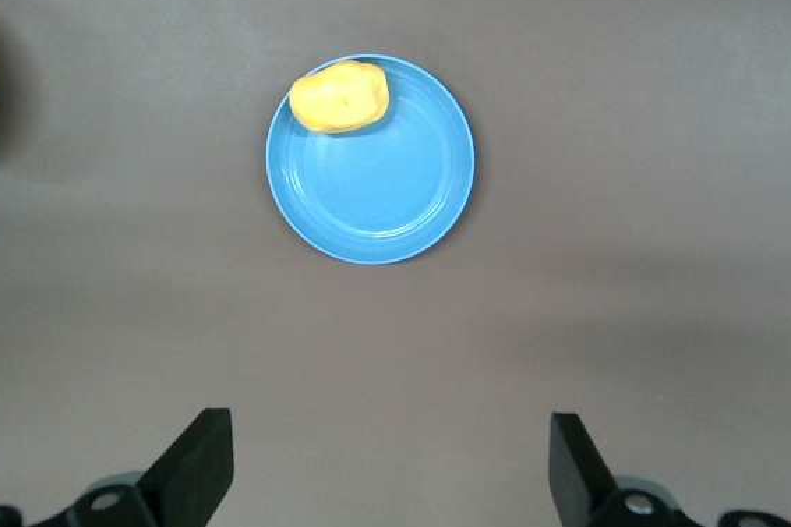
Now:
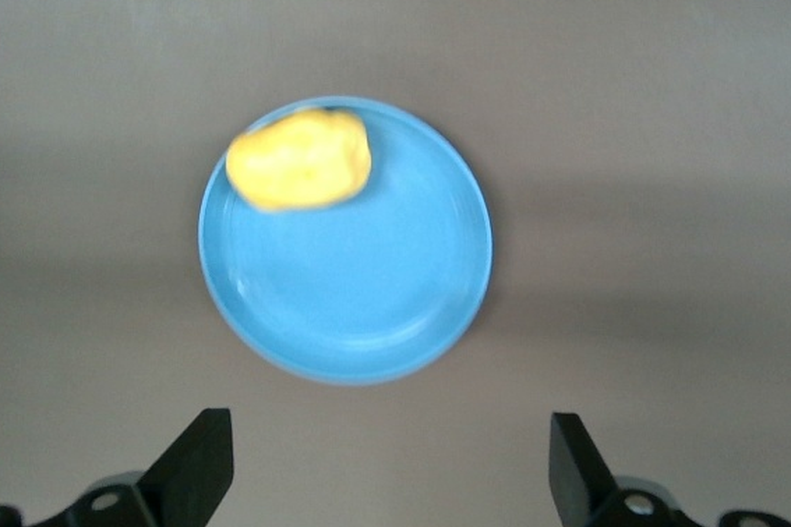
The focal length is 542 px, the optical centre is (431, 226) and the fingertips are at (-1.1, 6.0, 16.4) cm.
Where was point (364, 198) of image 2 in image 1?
[383, 128]
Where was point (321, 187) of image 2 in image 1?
[354, 112]
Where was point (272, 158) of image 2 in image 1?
[321, 90]
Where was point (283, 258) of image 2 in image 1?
[325, 171]
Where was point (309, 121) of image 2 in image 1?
[347, 66]
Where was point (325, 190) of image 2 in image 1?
[357, 115]
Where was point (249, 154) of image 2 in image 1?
[305, 87]
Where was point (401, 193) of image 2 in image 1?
[409, 124]
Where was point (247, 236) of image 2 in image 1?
[299, 154]
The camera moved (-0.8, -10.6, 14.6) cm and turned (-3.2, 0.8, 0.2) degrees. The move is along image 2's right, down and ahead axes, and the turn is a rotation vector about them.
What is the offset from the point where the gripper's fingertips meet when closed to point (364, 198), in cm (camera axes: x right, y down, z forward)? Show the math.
Same point in image 1: (383, 128)
Lens distortion: small
Without the rotation = (383, 128) rotated by (3.2, -0.8, -0.2) degrees = (374, 96)
Parallax in y = 96 − 198 = -102 px
Pixels from centre = 96 − 226 = -130 px
Depth = (focal length × move down − pixels from centre × move ahead) ÷ parallax = (542 × (-10.6) − (-130) × 14.6) ÷ (-102) = (-5745.2 − (-1898)) ÷ (-102) = -3847.2 ÷ (-102) = 37.7 cm
Right of the camera = (x − centre x) × depth ÷ focal length = (364 − 431) × 37.7 ÷ 542 = -4.7 cm
Down from the camera = (y − centre y) × depth ÷ focal length = (198 − 226) × 37.7 ÷ 542 = -1.9 cm
Offset = (right, down, depth) − fingertips = (-4.7, -1.9, 37.7) − (-1.1, 6.0, 16.4) = (-3.6, -7.9, 21.3) cm
Between the fingers? no
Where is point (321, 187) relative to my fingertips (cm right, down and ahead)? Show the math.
Same point in image 1: (354, 112)
Lens distortion: small
Without the rotation = (354, 112) rotated by (3.2, -0.8, -0.2) degrees = (345, 80)
Parallax in y = 80 − 187 = -107 px
Pixels from centre = 80 − 226 = -146 px
Depth = (focal length × move down − pixels from centre × move ahead) ÷ parallax = (542 × (-10.6) − (-146) × 14.6) ÷ (-107) = (-5745.2 − (-2131.6)) ÷ (-107) = -3613.6 ÷ (-107) = 33.8 cm
Right of the camera = (x − centre x) × depth ÷ focal length = (321 − 431) × 33.8 ÷ 542 = -6.9 cm
Down from the camera = (y − centre y) × depth ÷ focal length = (187 − 226) × 33.8 ÷ 542 = -2.4 cm
Offset = (right, down, depth) − fingertips = (-6.9, -2.4, 33.8) − (-1.1, 6.0, 16.4) = (-5.8, -8.4, 17.4) cm
Between the fingers? no
